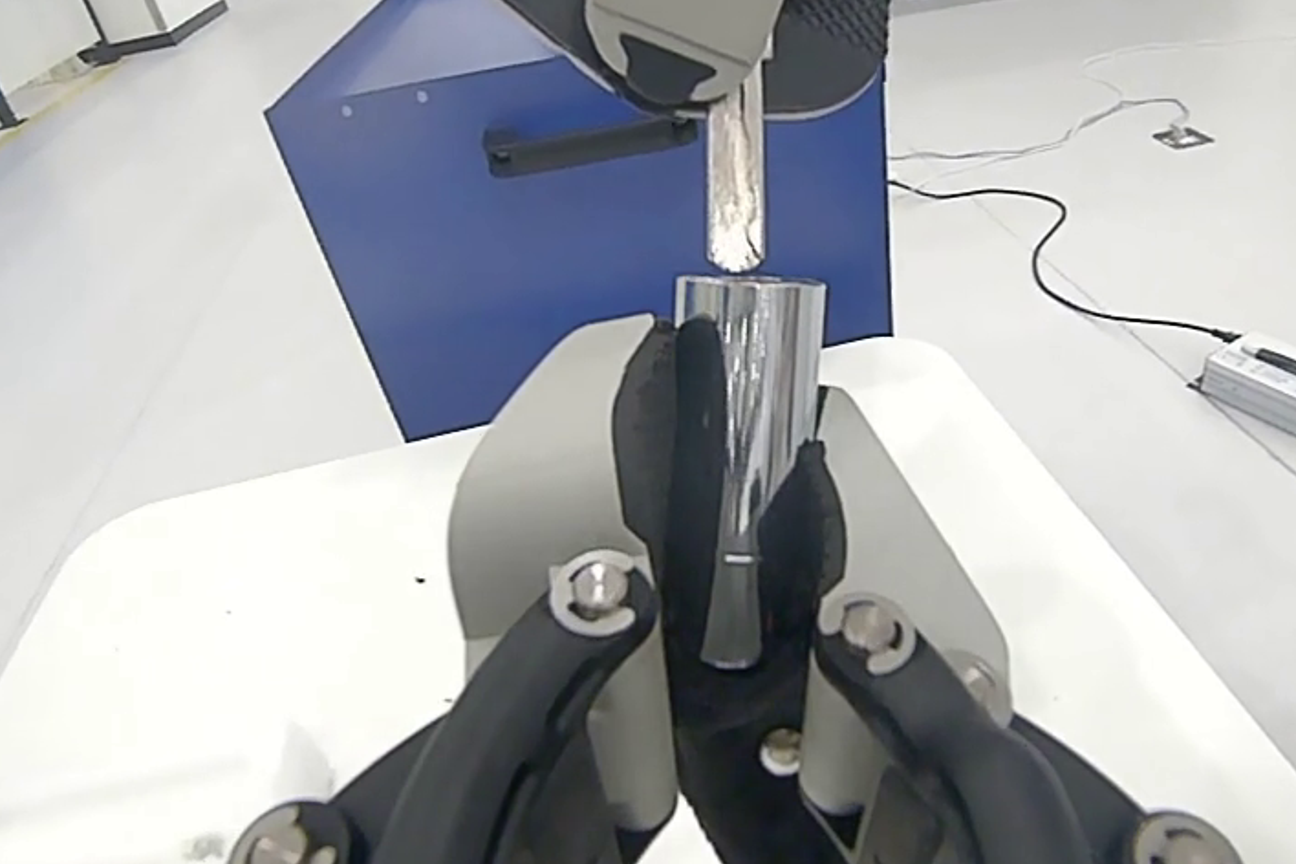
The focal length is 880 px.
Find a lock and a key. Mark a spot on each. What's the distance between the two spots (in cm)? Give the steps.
Lock: pixel (755, 345), depth ≈ 10.6 cm
Key: pixel (738, 202), depth ≈ 11.1 cm
Gap in the image plane ≈ 1.9 cm
Depth gap = 11.1 - 10.6 = 0.5 cm
Straight-line distance = √(gap in the image plane² + depth gap²) = √(1.9² + 0.5²) = 2.0 cm
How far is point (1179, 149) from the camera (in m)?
2.386
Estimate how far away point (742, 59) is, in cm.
10.3
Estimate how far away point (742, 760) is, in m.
0.110
